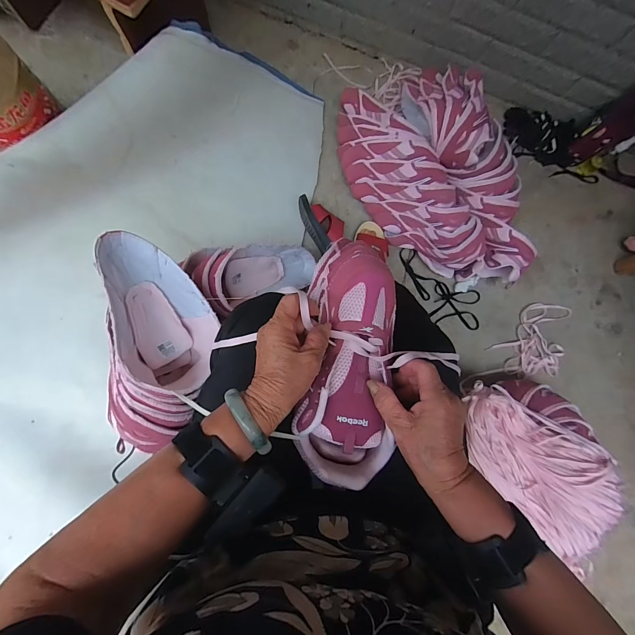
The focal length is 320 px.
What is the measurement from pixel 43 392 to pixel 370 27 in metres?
1.166

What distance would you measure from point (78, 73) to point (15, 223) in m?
0.414

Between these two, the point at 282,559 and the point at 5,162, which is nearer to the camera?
the point at 282,559

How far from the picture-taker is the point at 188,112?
71.6cm

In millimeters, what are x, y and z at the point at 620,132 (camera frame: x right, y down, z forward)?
(746, -455, 780)

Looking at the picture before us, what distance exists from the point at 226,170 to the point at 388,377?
692mm

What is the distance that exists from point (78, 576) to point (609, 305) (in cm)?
119.5

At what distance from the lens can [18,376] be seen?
2.294ft

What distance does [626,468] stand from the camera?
890 mm

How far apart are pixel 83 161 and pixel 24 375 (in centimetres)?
48.0

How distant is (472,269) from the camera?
0.805 m

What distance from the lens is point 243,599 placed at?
213mm

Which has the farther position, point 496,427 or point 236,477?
point 496,427

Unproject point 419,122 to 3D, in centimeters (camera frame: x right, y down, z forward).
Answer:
(26.5, -50.6, 82.5)

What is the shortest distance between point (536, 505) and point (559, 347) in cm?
44.6

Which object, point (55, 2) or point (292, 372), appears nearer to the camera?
point (292, 372)

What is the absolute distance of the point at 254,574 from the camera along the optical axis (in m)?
0.262

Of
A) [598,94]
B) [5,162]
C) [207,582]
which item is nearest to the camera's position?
[207,582]

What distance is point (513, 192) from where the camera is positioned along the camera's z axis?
0.747 meters

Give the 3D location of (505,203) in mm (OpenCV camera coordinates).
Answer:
(444, -270, 750)

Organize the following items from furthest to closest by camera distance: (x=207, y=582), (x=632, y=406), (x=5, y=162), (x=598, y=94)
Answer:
(x=632, y=406), (x=598, y=94), (x=5, y=162), (x=207, y=582)

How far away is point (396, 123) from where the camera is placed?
0.719m

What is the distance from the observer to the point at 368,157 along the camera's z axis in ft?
2.463
